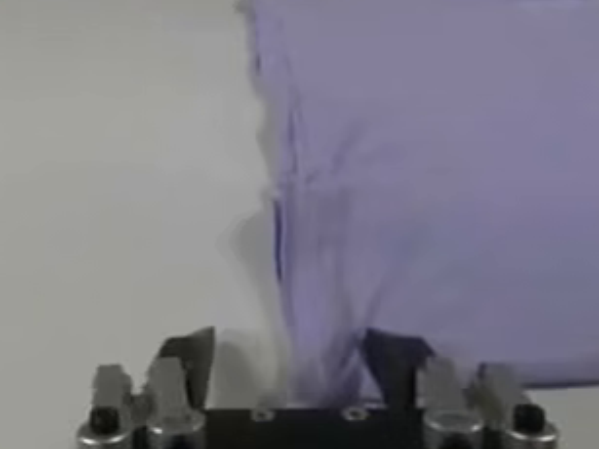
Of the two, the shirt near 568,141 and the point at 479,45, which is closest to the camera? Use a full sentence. Comparing the shirt near 568,141 and the point at 479,45, the smaller distance from the camera belongs to the shirt near 568,141.
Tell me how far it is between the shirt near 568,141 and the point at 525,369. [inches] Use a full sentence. The vector from the shirt near 568,141 to the point at 525,369 has a length of 6.3 inches.
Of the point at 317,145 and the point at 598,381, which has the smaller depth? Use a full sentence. Of the point at 317,145 and the point at 598,381, the one in front from the camera's view is the point at 598,381.
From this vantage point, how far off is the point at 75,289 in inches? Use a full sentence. Looking through the camera, the point at 75,289 is about 11.1 inches away.
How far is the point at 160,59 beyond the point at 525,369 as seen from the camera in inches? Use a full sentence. Taking the point at 525,369 as the reference, the point at 160,59 is farther away by 7.6 inches.
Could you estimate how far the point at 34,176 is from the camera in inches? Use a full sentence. Along the camera's viewing axis, the point at 34,176 is 13.7 inches out.
